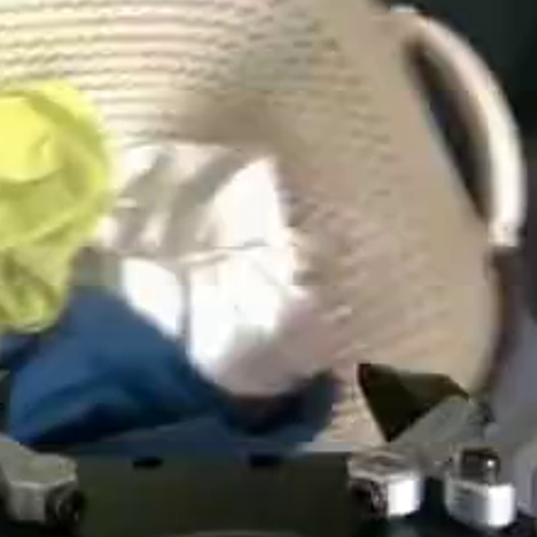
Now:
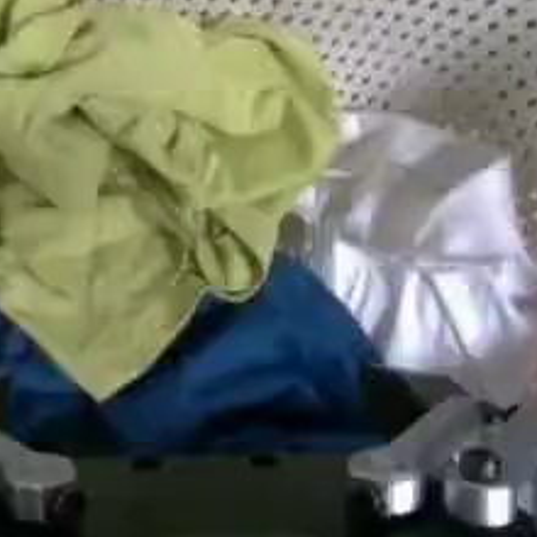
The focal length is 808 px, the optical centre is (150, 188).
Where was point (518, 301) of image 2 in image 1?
[299, 277]
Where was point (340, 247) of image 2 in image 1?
[133, 264]
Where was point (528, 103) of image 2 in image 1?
[277, 106]
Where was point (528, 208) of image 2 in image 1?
[298, 196]
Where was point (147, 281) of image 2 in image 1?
out of view
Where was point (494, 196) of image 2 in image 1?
[265, 188]
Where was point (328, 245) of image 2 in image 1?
[127, 263]
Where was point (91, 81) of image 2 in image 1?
out of view
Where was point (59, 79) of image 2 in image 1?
out of view
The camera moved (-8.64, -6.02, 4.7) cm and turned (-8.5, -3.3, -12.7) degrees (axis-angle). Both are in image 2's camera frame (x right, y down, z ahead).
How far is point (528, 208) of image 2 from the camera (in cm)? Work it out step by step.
Same point in image 1: (298, 196)
Lens distortion: small
Without the rotation = (298, 196) rotated by (8.5, 3.3, 12.7) degrees = (355, 114)
Parallax in x = 355 − 528 = -173 px
Pixels from centre = 355 − 150 = 205 px
Depth = (focal length × move right − pixels from centre × move ahead) ÷ parallax = (808 × (-8.64) − 205 × 4.7) ÷ (-173) = (-6981.12 − 963.5) ÷ (-173) = -7944.62 ÷ (-173) = 45.9 cm
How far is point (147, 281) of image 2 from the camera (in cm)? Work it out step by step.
Same point in image 1: out of view, so can't triangulate
Estimated depth ≈ 39.7 cm
